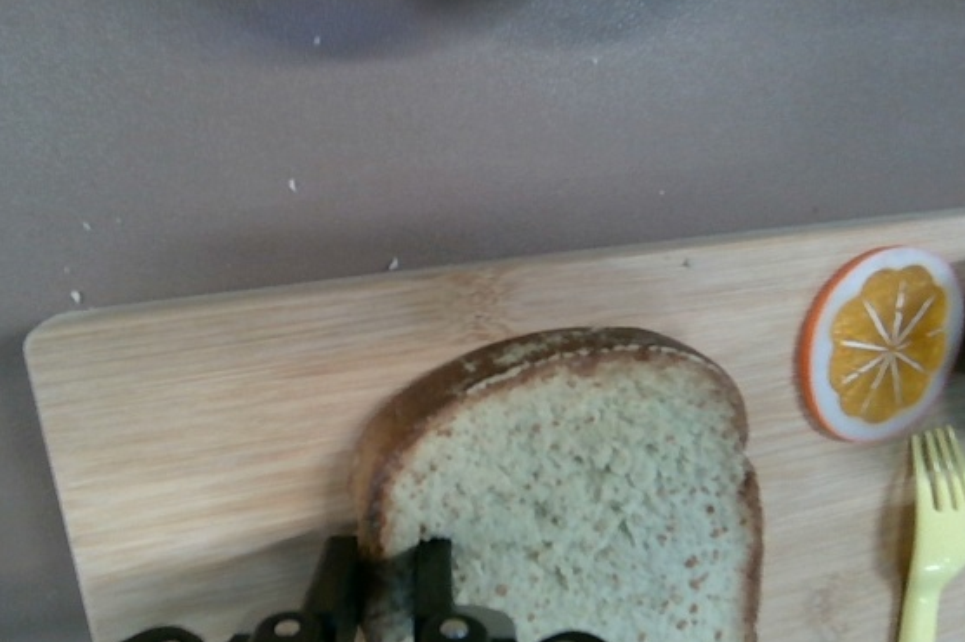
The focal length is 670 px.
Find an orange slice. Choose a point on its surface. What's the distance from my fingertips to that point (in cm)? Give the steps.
Where the fingertips would meet: pixel (390, 580), depth ≈ 16.4 cm
Orange slice: pixel (884, 325), depth ≈ 19.1 cm
Ahead = object depth - fingertip depth = 19.1 - 16.4 = 2.7 cm
Right of the fingertips ≈ 14.0 cm
Down from the fingertips ≈ -6.3 cm
Distance = √(ahead² + right² + down²) = √(2.7² + 14.0² + (-6.3)²) = 15.6 cm
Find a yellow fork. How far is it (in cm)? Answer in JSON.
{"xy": [945, 537], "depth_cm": 21.0}
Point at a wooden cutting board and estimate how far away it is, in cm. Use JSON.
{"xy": [200, 419], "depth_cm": 15.2}
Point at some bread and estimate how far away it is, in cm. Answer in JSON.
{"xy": [575, 458], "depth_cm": 15.7}
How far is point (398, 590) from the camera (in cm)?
15.2
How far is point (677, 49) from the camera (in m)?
0.18
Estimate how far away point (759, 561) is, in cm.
17.9
